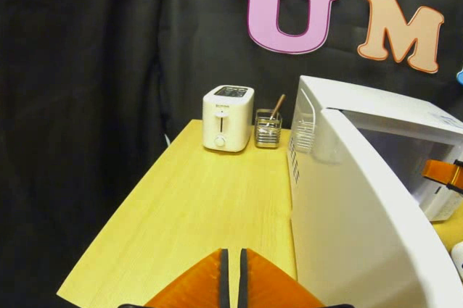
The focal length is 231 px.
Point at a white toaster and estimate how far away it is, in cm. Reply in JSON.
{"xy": [228, 116], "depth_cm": 58.0}
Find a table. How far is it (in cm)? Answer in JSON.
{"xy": [199, 206], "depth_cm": 43.5}
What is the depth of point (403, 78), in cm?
60.6
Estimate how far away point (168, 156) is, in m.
0.594
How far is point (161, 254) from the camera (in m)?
0.324
